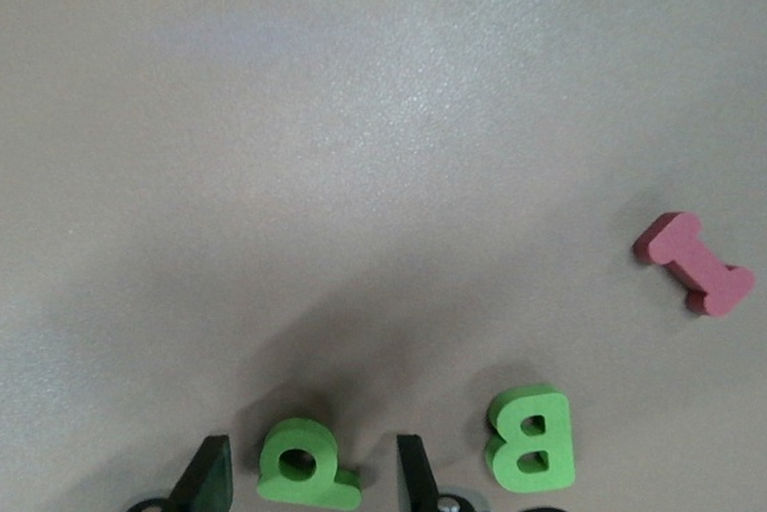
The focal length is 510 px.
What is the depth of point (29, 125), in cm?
14.9
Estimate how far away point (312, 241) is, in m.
0.153
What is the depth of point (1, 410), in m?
0.160
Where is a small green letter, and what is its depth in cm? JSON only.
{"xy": [530, 449], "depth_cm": 15.3}
